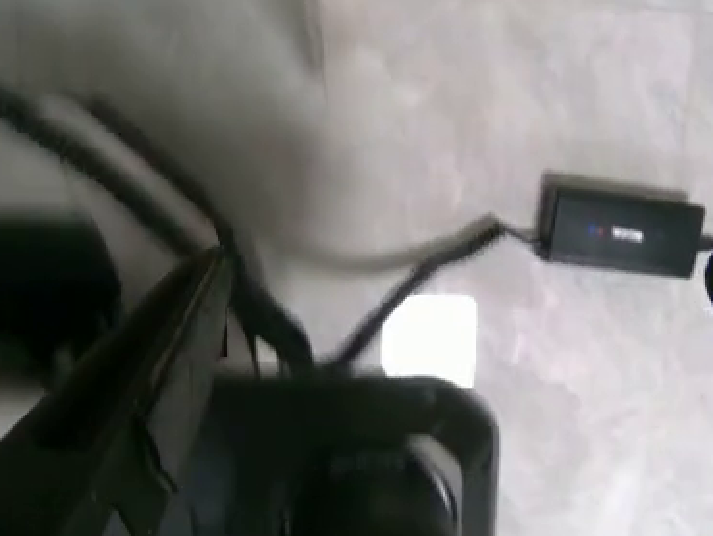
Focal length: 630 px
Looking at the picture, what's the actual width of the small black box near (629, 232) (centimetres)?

Approx. 9.9 centimetres.

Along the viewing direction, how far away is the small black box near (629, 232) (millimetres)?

Approx. 819 millimetres.

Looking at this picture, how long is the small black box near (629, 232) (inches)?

Approx. 8.5 inches.

